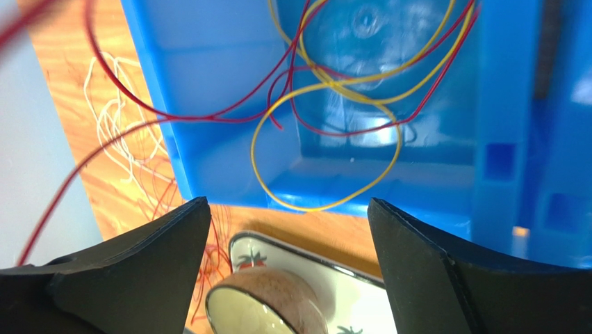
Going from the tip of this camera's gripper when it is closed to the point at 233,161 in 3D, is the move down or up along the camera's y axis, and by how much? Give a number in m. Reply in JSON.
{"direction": "up", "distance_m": 0.020}

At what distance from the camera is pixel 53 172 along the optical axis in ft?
1.796

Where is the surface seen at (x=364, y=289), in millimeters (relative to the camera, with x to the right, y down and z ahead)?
(65, 113, 270)

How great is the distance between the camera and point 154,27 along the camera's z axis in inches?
5.47

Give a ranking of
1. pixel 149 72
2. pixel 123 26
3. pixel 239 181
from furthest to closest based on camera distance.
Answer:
pixel 123 26, pixel 239 181, pixel 149 72

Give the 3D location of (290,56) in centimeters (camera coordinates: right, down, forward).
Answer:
(-0.1, -7.9, 21.8)

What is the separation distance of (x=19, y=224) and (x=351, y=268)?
59.6cm

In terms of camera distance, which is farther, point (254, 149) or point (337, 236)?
point (337, 236)

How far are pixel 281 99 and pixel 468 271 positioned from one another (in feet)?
0.591

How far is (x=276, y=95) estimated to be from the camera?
219 millimetres

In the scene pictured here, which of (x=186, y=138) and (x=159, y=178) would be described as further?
(x=159, y=178)

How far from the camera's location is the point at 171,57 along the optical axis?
148 mm

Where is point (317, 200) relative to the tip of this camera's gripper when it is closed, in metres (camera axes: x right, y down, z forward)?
(0.017, 0.005, 0.039)

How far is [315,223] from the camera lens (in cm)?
27.5

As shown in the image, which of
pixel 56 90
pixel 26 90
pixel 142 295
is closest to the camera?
pixel 142 295

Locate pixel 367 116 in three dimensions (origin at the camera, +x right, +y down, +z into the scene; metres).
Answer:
(0.052, -0.033, 0.206)

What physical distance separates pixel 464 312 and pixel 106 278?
82mm

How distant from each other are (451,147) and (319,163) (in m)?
0.091

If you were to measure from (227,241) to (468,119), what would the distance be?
0.289 meters

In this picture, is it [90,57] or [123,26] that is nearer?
[123,26]

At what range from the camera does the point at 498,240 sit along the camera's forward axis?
0.122 m

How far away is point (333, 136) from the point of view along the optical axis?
227mm

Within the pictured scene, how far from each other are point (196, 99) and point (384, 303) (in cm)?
23.0

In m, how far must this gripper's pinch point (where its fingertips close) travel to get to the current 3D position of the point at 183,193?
0.067

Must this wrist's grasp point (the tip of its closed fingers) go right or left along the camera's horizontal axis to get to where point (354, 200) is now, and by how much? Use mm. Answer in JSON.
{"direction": "right", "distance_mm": 37}

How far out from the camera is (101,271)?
64 mm

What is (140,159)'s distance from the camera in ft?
1.301
